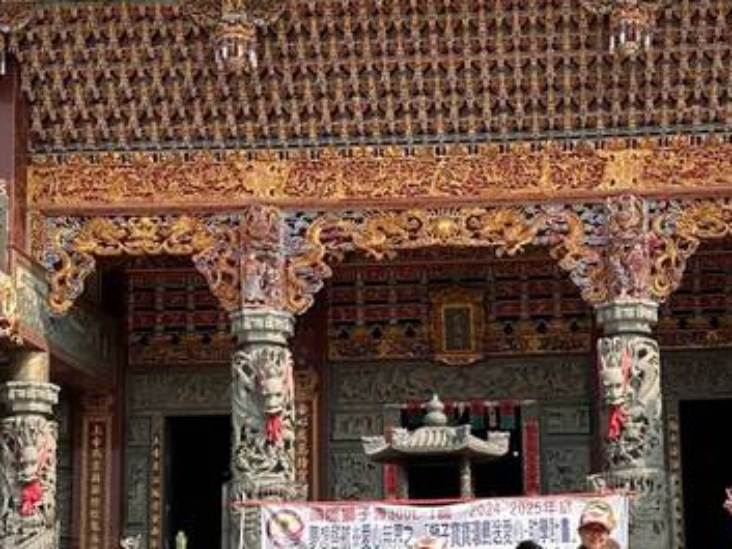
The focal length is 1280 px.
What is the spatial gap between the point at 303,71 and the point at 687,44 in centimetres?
400

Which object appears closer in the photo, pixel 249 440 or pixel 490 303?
pixel 249 440

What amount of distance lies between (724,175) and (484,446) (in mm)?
3959

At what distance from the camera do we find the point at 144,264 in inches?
661

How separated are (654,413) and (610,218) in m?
2.11

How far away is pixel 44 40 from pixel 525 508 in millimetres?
7006

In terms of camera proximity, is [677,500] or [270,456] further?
[677,500]

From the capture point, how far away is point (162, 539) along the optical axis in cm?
1610

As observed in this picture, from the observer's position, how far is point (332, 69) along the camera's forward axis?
13.8 metres

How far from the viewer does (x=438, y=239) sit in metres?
13.6

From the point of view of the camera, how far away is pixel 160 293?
16.9 metres

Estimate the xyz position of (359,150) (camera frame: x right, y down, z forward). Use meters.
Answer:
(-0.05, -1.32, 14.01)

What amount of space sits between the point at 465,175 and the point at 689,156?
2.39m

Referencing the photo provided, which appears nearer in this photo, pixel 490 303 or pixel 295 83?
pixel 295 83

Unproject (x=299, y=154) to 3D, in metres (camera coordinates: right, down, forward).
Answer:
(-0.70, -1.27, 14.06)

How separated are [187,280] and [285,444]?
4.32 m

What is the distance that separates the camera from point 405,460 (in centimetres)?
1287

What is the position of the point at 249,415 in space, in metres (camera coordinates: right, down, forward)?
(-1.18, 1.45, 13.17)

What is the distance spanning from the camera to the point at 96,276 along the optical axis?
16.1 meters

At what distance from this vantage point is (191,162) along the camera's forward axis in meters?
14.2

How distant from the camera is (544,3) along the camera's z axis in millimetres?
13216
